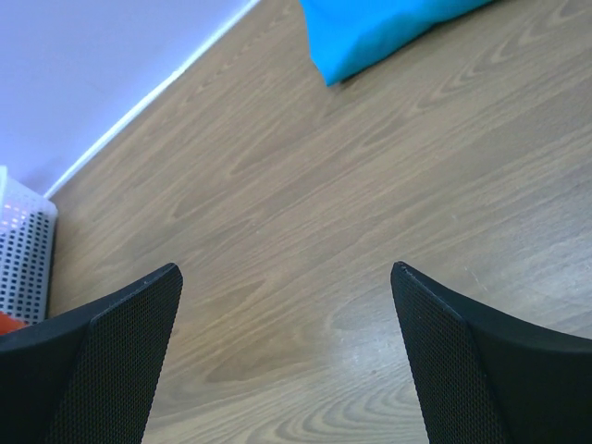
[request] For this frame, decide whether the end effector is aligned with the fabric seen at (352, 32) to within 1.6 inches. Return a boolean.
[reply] false
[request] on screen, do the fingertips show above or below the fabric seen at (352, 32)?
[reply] below
